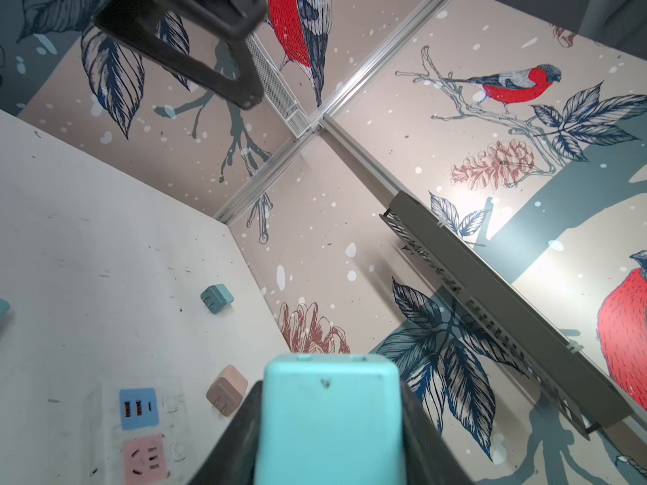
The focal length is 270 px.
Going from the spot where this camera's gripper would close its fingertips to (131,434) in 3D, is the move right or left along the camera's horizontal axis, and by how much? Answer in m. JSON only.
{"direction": "left", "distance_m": 0.165}

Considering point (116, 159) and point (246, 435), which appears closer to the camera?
point (246, 435)

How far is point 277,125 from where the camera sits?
0.769m

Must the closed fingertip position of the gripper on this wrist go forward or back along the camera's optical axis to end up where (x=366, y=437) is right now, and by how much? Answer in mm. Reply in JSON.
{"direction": "back", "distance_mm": 22}

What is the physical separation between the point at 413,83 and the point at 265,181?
19.59 inches

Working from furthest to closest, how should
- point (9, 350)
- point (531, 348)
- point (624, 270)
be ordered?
point (624, 270), point (531, 348), point (9, 350)

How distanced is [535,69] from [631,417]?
664 millimetres

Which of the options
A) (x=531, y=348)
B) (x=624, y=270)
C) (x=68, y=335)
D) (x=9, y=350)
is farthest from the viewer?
(x=624, y=270)

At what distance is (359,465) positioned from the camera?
0.071 meters

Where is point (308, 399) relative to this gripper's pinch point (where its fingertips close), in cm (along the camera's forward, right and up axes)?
(-1.9, -0.6, 0.8)

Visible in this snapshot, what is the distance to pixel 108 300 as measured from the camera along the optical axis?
1.128 ft

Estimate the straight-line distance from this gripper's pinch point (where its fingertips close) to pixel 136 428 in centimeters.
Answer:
24.6

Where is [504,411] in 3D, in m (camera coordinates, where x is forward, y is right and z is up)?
(0.475, 0.318, -0.278)

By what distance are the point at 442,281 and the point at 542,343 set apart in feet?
0.466

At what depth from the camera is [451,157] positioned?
2.119ft

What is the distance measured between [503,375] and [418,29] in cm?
85.7

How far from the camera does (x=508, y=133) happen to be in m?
0.608

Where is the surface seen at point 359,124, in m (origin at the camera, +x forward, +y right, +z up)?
(0.775, 0.104, 0.317)

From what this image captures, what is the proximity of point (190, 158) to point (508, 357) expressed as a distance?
810 millimetres

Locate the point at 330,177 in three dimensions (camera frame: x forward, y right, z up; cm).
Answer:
(76.9, 2.0, 17.4)

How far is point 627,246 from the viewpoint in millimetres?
468

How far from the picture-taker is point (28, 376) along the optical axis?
23.7 centimetres

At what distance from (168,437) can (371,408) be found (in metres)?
0.275

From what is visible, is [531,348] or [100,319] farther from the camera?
[531,348]

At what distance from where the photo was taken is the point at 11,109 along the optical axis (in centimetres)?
47.5

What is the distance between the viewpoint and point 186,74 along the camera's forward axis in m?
0.140

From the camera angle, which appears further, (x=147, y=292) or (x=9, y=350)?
(x=147, y=292)
